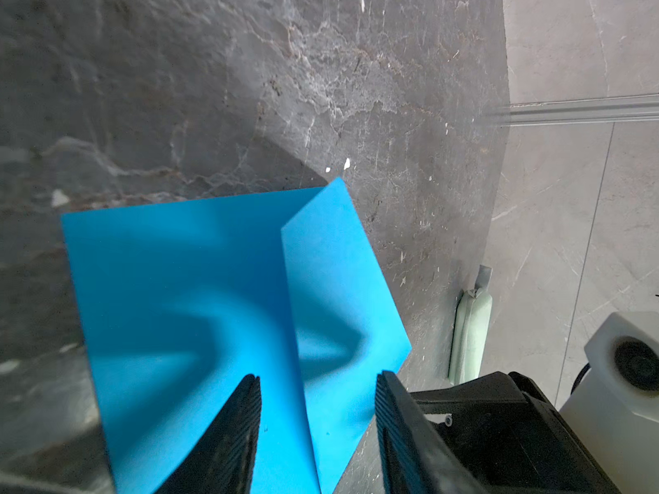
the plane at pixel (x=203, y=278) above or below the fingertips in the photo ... above
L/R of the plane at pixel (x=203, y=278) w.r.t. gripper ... left
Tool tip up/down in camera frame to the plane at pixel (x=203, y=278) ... up
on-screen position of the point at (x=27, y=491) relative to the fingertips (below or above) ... below
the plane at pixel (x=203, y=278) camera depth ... 86mm
